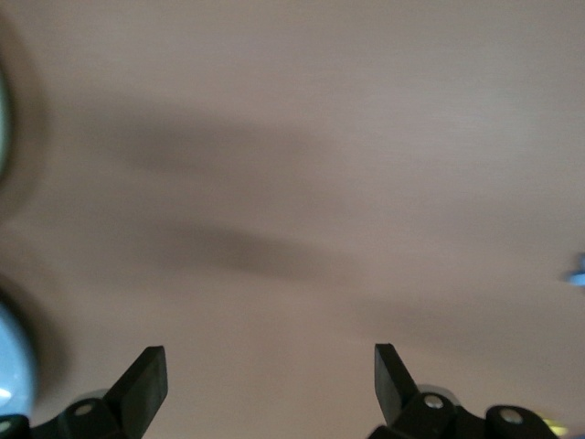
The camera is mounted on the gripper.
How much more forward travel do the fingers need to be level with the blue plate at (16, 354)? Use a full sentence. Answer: The fingertips would draw level with the blue plate at (16, 354) after a forward move of 11 cm.
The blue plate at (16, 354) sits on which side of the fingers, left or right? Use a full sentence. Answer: With the gripper as reference, the blue plate at (16, 354) sits to the left.
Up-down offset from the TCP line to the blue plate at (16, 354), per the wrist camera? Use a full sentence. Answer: In end-effector coordinates, the vertical delta from the gripper's pointing axis to the blue plate at (16, 354) is 6 cm down.
